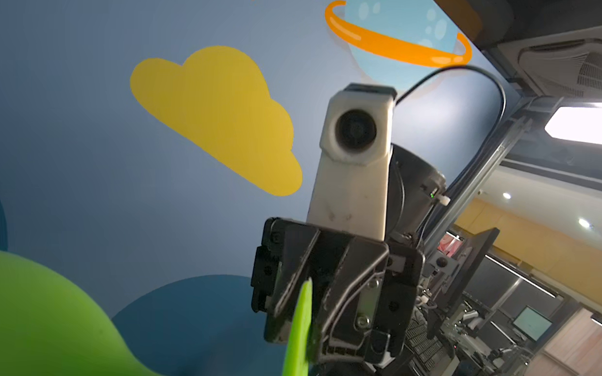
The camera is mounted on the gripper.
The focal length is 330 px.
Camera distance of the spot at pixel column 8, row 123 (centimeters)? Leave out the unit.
53.6

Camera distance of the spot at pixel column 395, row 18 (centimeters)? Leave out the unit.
67.7

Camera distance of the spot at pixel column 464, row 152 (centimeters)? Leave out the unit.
79.2

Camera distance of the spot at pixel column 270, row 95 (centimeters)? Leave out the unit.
64.4

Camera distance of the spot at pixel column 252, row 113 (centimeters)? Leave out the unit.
64.2

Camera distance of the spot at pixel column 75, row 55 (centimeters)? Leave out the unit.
54.3

